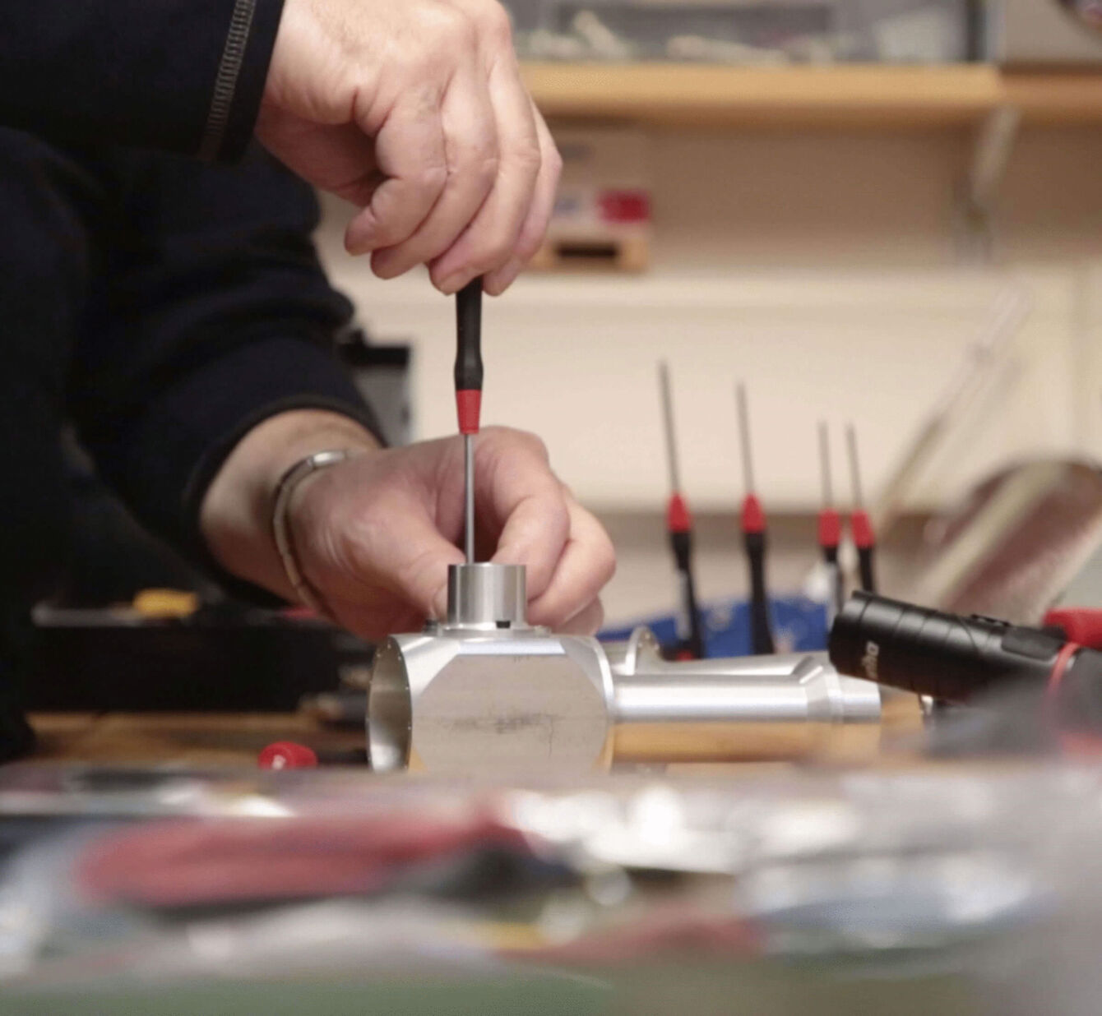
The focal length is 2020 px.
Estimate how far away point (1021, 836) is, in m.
0.419
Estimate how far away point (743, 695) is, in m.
0.653
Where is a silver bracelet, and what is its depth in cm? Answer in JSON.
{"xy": [285, 530], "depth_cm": 86.0}
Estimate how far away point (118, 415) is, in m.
0.983
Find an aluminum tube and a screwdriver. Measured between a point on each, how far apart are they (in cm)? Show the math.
Aluminum tube: pixel (741, 712), depth ~ 64.9 cm
Screwdriver: pixel (680, 534), depth ~ 96.0 cm
Offset across the image ~ 5.3 cm
Depth offset = 96.0 - 64.9 = 31.1 cm
Distance = sqrt(offset across the image**2 + depth offset**2) = sqrt(5.3**2 + 31.1**2) = 31.5 cm
